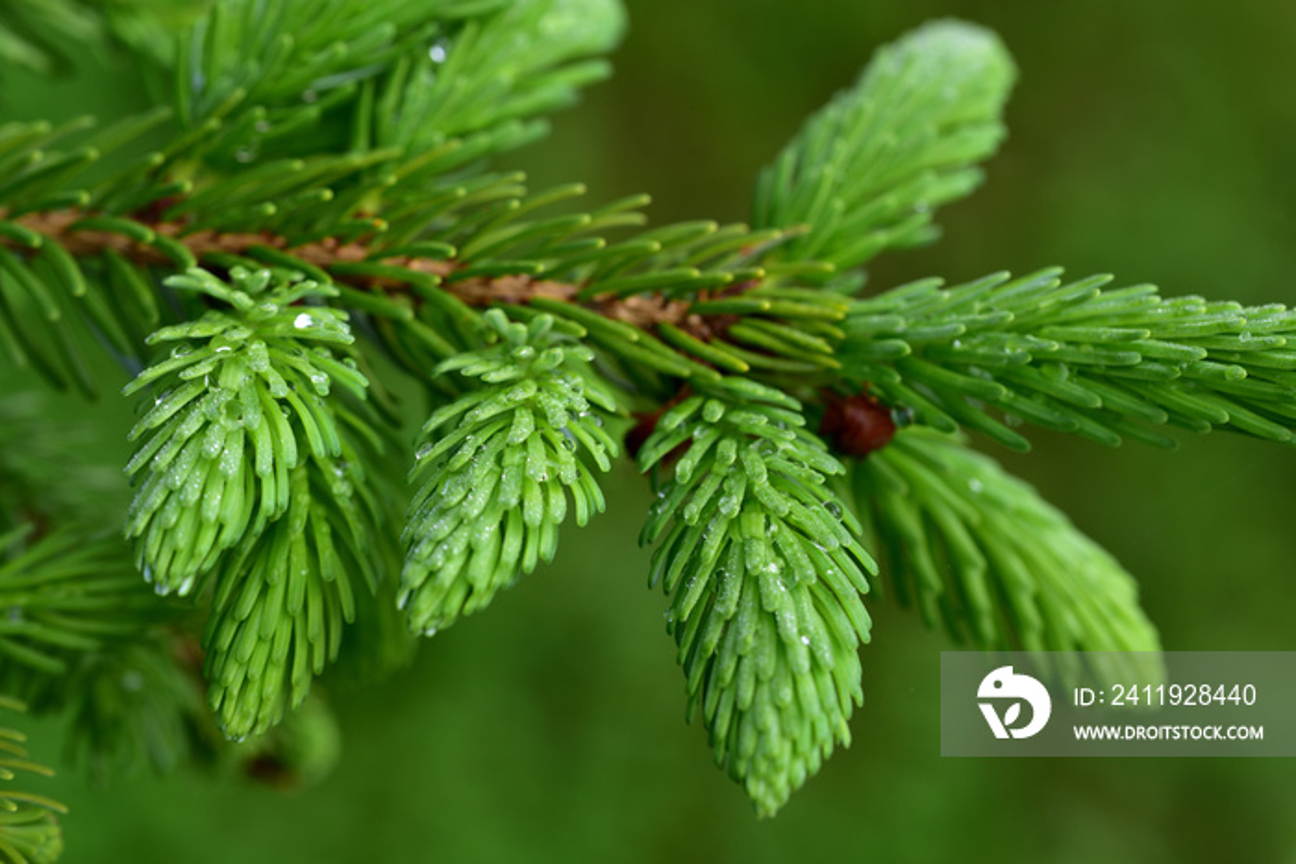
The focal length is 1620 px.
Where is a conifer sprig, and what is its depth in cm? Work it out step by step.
Pixel: (758, 583)
Edge pixels: (728, 380), (784, 802)
Apparent size = √((784 - 728)² + (802 - 380)²) = 426 px
Actual size ≈ 4.0 cm
Depth = focal length · actual size / apparent size = 1620 · 4.0 / 426 = 15.2 cm
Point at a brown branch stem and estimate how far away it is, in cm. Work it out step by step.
Pixel: (356, 254)
Edge pixels: (0, 215), (706, 326)
Apparent size = √((706 - 0)² + (326 - 215)²) = 715 px
Actual size ≈ 7.6 cm
Depth = focal length · actual size / apparent size = 1620 · 7.6 / 715 = 17.2 cm
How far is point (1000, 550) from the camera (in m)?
0.184
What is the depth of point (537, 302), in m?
0.168
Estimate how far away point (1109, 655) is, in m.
0.190
